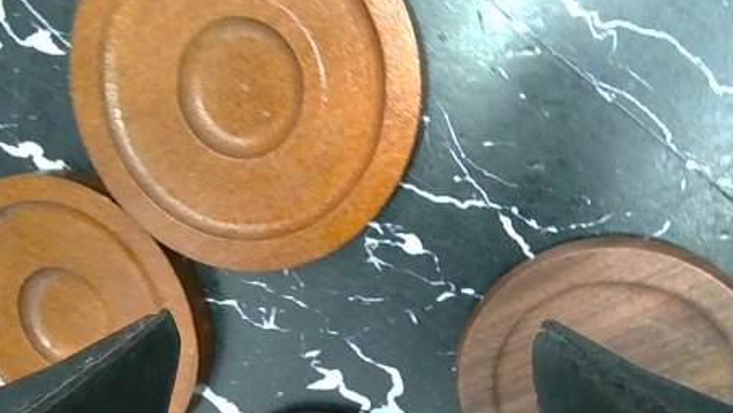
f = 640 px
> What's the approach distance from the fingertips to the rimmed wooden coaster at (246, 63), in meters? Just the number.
0.081
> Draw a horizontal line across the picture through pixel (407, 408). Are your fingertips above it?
yes
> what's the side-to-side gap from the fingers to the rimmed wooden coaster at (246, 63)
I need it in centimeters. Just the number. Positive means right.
-3.2
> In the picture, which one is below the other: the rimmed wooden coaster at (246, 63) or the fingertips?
the fingertips
